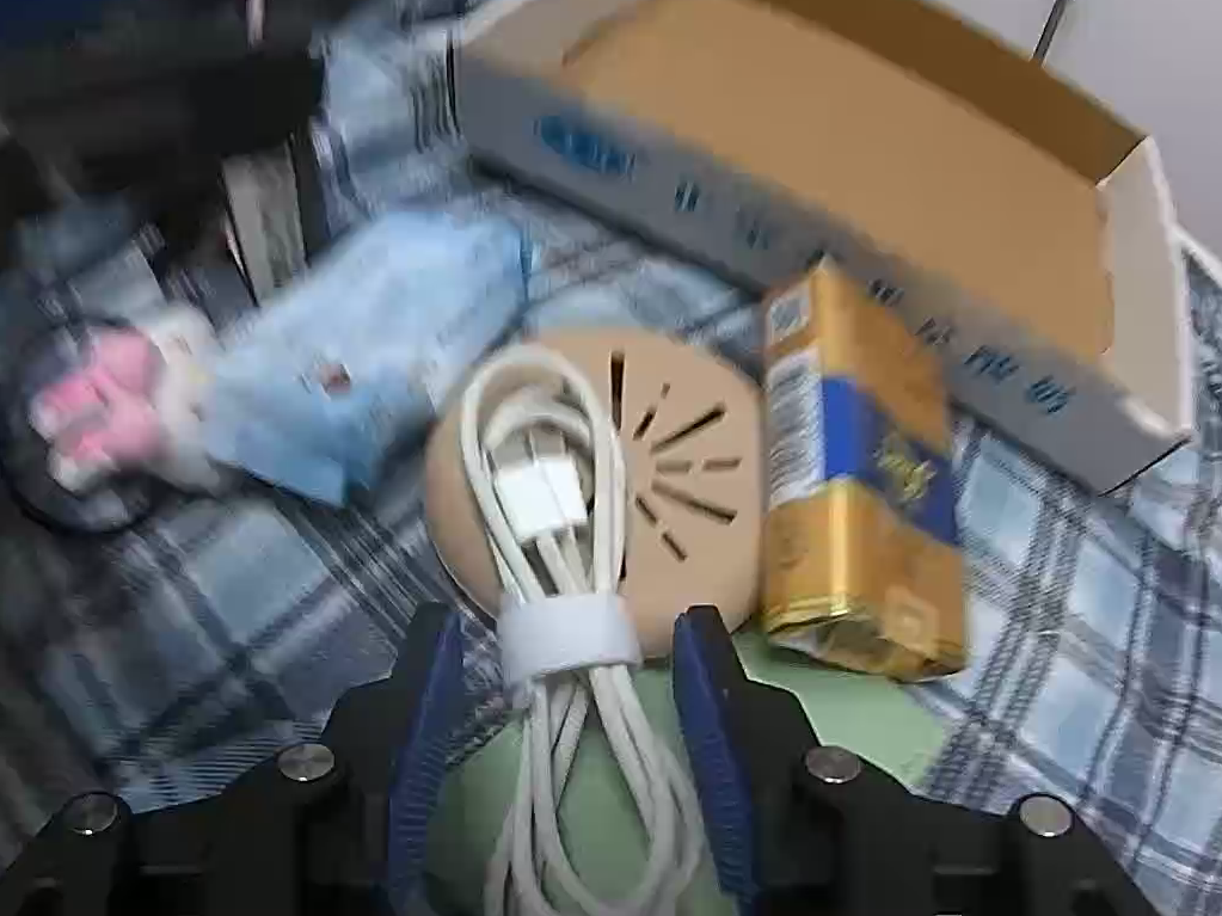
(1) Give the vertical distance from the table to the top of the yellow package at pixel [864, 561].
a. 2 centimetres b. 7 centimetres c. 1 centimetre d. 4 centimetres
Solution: d
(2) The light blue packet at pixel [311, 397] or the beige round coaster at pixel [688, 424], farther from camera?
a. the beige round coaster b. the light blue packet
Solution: a
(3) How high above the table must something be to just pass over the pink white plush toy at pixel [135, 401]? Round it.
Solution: 3 centimetres
